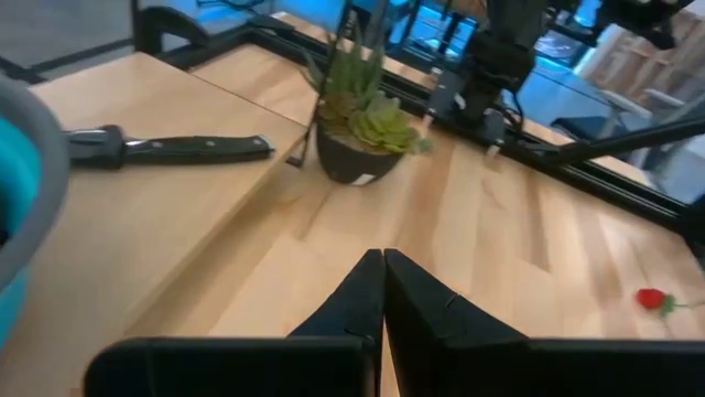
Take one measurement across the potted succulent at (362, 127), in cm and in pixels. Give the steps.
Real size ~ 12.1 cm
Endpoints: (331, 63), (385, 174)
Size in pixels = sqrt((385 - 331)**2 + (174 - 63)**2) = 123 px
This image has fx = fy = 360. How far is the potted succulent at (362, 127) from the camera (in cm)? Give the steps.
Distance from the camera = focal length * real size / size in pixels = 360 * 12.1 / 123 = 35.4 cm
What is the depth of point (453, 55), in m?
2.761
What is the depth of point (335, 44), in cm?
34.6
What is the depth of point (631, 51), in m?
3.834
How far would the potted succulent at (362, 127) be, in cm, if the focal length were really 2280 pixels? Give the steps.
Distance from the camera = focal length * real size / size in pixels = 2280 * 12.1 / 123 = 224.3 cm
